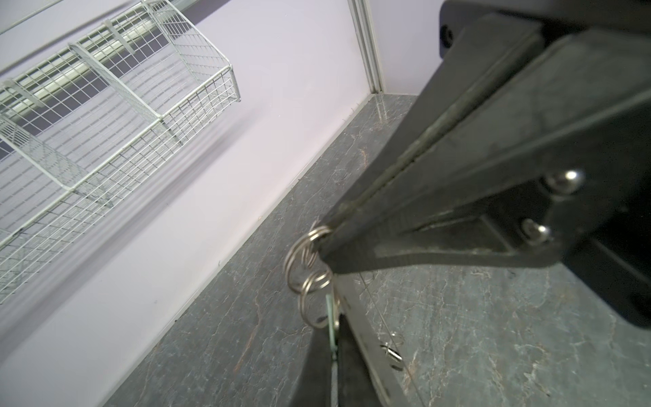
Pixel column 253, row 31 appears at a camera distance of 464 mm.
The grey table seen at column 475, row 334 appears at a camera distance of 285 mm.
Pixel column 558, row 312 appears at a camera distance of 268 mm.
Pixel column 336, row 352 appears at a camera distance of 74 mm.
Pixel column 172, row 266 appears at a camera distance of 485 mm.
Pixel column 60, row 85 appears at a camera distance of 300 mm.
